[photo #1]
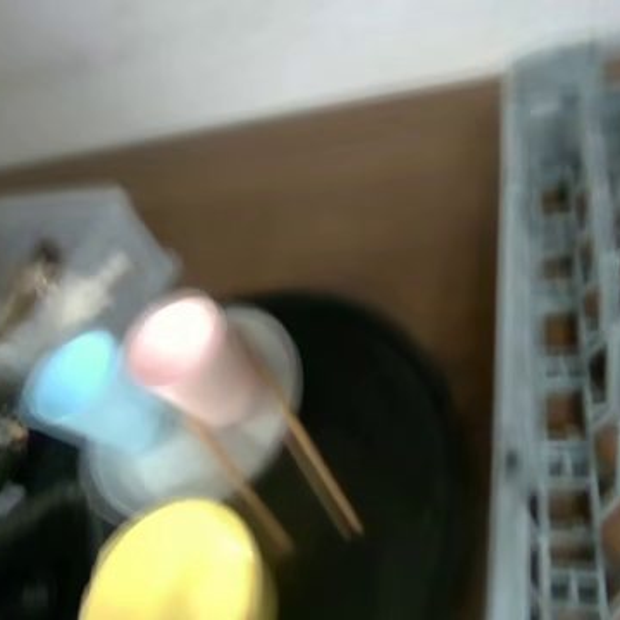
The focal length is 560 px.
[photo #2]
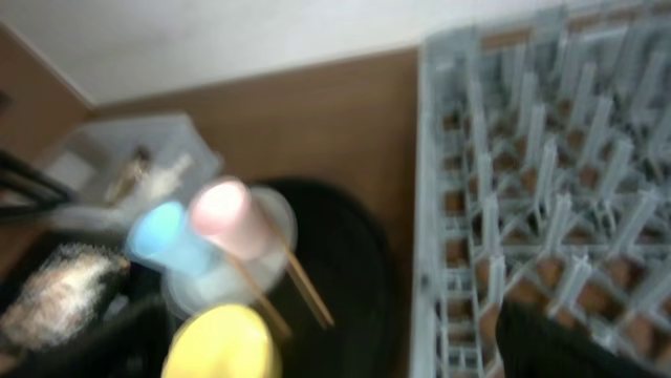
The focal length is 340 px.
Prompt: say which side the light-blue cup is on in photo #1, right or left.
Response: left

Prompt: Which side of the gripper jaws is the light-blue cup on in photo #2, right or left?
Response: left

